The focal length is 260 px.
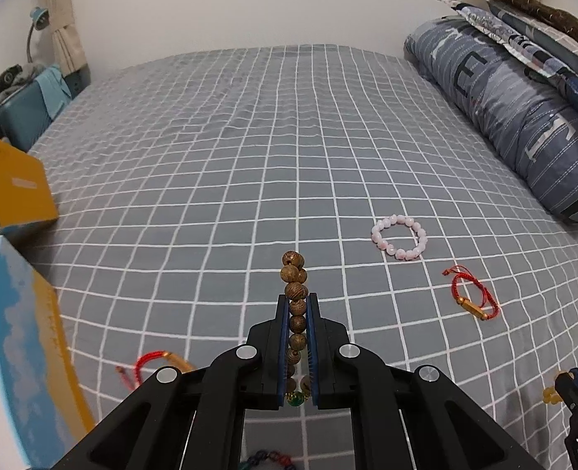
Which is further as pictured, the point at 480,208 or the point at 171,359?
the point at 480,208

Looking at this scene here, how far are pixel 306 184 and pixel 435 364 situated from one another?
27.7 cm

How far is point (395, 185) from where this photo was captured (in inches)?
14.24

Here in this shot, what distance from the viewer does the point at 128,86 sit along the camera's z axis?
665mm

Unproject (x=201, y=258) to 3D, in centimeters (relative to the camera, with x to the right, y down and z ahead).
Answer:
(-9.6, 2.5, 26.9)

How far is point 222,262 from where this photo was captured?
0.266 m

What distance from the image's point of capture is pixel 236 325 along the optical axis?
0.218 m

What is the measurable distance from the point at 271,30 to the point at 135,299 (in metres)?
0.987

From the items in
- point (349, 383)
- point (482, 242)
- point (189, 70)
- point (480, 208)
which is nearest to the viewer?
point (349, 383)

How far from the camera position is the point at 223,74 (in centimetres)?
67.1

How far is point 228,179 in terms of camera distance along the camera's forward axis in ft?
1.194

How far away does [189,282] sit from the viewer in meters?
0.248

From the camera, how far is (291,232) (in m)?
0.295

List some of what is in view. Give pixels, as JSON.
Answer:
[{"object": "brown bead bracelet", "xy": [296, 303]}]

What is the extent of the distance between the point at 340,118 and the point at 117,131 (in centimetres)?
54.6

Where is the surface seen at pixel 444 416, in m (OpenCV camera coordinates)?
(0.038, 0.044, 0.042)

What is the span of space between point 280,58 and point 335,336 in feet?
2.980

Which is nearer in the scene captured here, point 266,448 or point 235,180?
point 266,448
